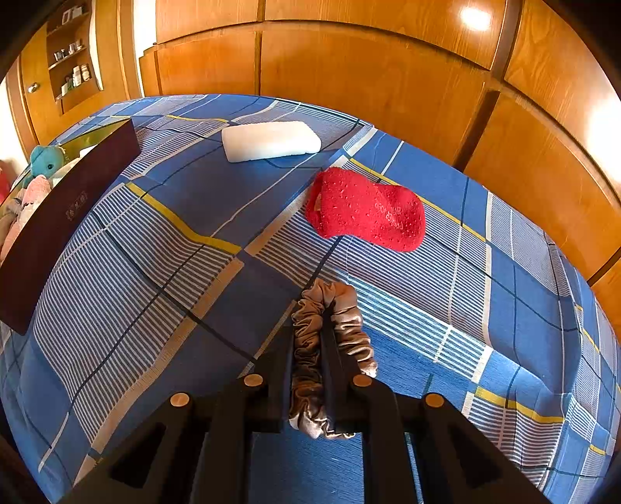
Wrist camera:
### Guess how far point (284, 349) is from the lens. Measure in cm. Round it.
10 centimeters

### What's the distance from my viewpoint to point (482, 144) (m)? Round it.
0.24 meters

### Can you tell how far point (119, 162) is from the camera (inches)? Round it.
8 inches

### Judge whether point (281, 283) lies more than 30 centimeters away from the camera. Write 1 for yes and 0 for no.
0

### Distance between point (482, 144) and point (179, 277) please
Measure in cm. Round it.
40 centimeters

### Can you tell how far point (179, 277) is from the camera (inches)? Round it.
5 inches

